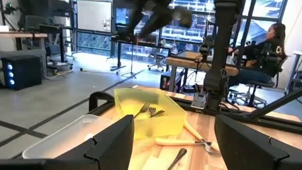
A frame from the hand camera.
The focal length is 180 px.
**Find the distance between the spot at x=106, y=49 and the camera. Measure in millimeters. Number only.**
5085

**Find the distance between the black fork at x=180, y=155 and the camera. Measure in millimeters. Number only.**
443

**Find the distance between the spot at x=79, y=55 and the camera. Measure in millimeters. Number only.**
5230

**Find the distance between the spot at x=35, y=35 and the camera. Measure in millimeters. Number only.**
3146

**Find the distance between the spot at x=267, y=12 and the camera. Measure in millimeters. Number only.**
3961

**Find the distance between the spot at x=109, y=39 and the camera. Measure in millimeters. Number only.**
5003

